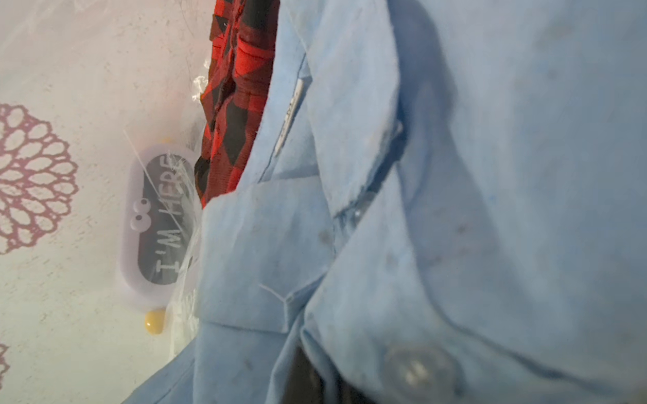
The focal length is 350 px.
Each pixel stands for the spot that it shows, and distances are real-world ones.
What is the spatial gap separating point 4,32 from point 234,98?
44.3 cm

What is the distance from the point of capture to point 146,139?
0.533 metres

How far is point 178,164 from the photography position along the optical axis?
46.9 centimetres

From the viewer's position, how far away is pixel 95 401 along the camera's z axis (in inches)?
25.67

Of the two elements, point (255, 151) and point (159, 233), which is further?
point (159, 233)

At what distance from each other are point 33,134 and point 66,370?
370mm

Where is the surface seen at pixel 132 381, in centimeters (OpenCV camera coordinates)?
(-34.4, 29.7, 66.7)

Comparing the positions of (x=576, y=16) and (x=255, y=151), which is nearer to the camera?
(x=576, y=16)

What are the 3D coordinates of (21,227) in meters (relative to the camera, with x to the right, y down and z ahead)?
(-0.430, 0.032, 0.506)

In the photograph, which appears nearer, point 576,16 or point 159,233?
point 576,16

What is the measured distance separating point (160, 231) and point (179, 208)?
3.4cm

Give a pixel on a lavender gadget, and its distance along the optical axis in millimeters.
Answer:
(161, 227), 439 millimeters

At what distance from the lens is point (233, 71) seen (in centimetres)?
18.8

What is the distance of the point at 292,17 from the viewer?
120 mm

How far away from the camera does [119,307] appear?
60.9cm

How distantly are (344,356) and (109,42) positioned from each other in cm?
54.8

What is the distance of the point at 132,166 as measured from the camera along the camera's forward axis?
1.468 feet

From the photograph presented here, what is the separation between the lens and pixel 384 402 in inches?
3.05
